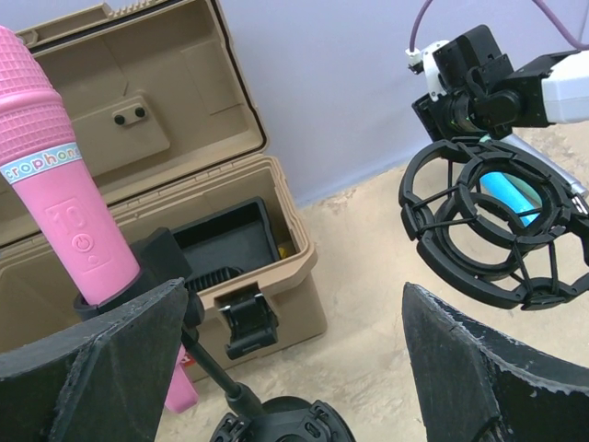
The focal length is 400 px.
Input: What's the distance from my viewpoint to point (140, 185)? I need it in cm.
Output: 60.3 cm
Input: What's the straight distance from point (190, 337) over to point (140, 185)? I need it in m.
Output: 0.376 m
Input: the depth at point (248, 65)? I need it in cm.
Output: 60.2 cm
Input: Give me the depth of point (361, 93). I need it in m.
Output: 0.691 m
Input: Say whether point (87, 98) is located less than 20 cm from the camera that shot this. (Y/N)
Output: N
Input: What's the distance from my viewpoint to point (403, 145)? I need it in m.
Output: 0.793 m
